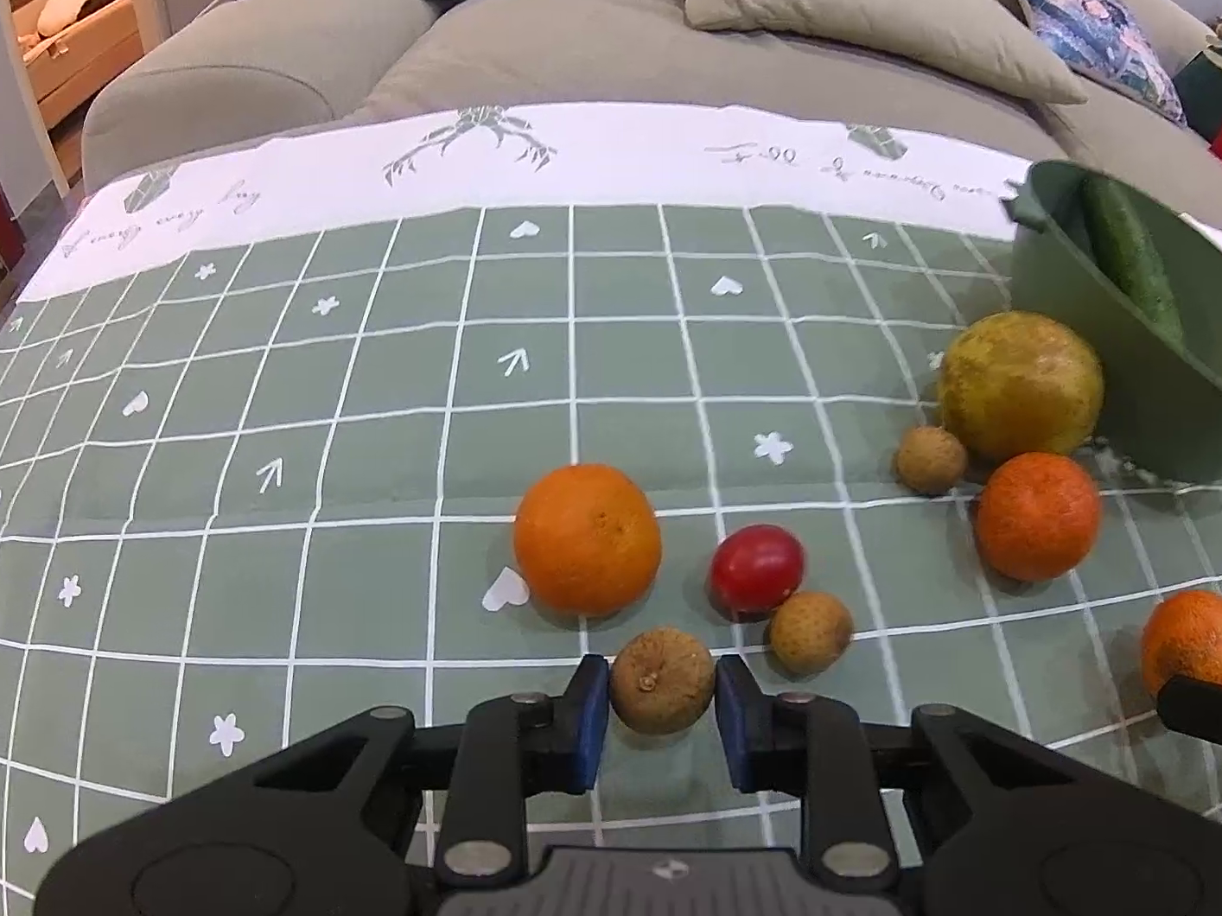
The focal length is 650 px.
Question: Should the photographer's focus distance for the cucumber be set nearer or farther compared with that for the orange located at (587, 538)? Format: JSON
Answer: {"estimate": "farther"}

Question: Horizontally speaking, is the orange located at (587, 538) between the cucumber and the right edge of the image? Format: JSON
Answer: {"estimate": "no"}

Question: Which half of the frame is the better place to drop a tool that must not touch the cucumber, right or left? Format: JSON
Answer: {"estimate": "left"}

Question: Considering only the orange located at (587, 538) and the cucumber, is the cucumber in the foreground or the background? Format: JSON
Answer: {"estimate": "the background"}

